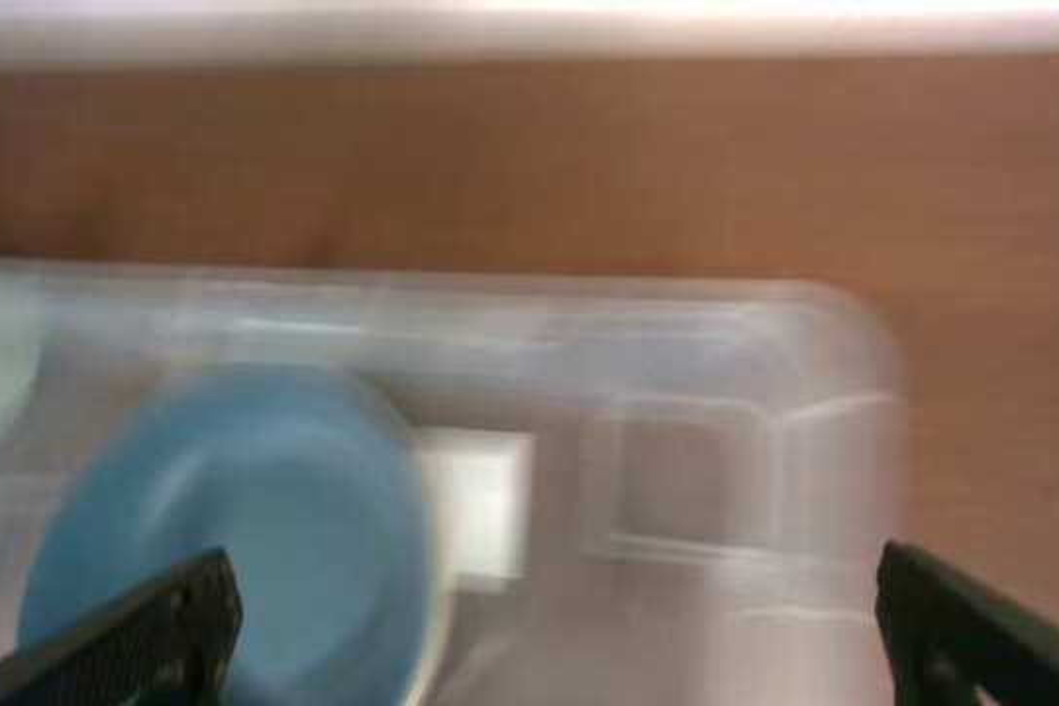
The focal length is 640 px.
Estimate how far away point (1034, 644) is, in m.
0.065
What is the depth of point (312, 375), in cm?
38.6
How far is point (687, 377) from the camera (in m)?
0.333
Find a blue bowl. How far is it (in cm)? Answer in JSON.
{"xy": [261, 469], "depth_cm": 34.6}
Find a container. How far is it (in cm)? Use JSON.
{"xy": [697, 393], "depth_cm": 33.0}
